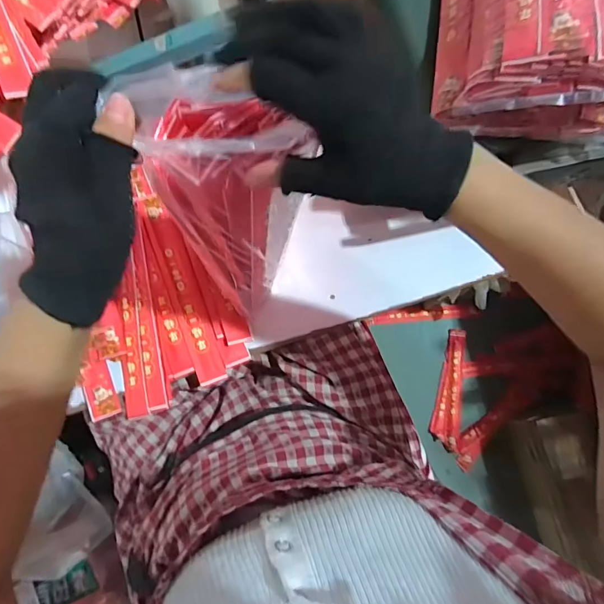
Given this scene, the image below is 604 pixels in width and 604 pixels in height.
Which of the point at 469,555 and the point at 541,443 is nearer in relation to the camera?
the point at 469,555

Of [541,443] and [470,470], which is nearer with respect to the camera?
[541,443]

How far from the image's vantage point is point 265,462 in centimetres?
40.5

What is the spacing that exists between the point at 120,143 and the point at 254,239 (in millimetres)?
162

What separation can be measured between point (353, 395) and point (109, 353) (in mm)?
316

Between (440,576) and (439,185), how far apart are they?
21.9cm

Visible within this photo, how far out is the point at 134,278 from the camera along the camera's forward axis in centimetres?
53.5

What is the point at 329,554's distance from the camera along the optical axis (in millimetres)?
242

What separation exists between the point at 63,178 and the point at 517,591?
0.316 m

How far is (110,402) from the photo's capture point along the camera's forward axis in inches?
20.56

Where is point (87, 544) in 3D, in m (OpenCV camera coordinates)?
(-0.370, 0.418, 0.715)

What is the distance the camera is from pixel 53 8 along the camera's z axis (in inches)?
19.55

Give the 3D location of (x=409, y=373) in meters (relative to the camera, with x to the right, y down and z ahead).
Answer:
(0.254, 0.168, 0.982)

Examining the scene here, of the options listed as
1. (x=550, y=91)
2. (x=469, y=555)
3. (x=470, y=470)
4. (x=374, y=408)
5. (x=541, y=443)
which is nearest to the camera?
(x=469, y=555)

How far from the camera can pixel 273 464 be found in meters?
0.404

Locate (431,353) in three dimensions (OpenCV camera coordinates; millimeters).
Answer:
(307, 123, 983)

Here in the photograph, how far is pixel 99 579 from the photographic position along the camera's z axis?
28.29 inches

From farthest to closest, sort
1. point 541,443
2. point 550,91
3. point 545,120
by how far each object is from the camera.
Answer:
point 541,443, point 545,120, point 550,91

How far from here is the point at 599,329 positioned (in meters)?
0.281

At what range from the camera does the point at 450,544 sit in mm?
241

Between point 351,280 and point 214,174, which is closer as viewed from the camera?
point 214,174

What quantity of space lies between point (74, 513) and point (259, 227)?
59.4 cm

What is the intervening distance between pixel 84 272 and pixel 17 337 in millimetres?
60
